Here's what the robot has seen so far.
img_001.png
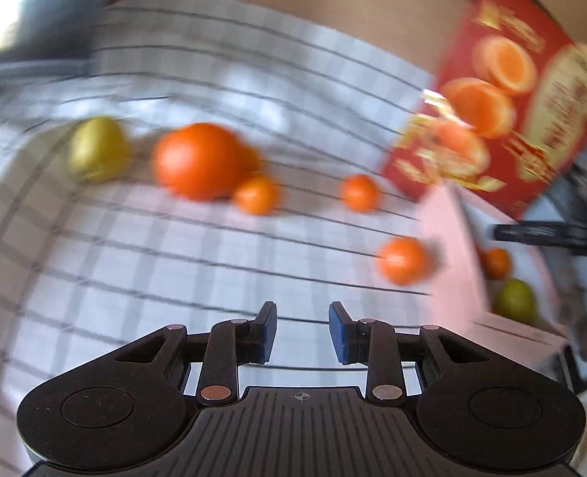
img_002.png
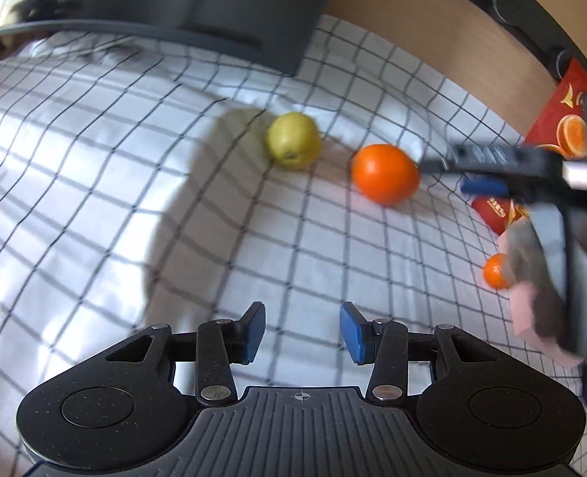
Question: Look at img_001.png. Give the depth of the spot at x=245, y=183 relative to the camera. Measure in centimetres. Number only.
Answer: 25.4

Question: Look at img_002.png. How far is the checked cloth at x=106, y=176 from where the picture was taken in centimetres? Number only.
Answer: 19.6

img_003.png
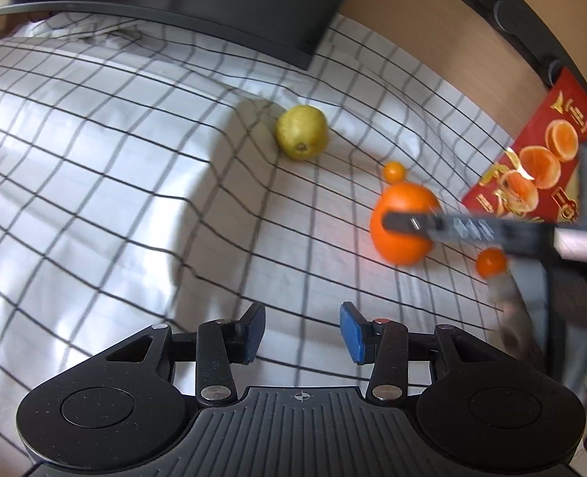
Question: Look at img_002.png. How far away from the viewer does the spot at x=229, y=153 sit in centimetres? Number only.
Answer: 26.2

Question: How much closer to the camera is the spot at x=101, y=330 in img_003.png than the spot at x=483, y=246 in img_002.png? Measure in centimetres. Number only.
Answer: 25.4

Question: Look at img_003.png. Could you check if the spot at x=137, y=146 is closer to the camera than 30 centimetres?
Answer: Yes.

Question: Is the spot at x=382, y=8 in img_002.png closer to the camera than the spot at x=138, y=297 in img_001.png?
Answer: No.

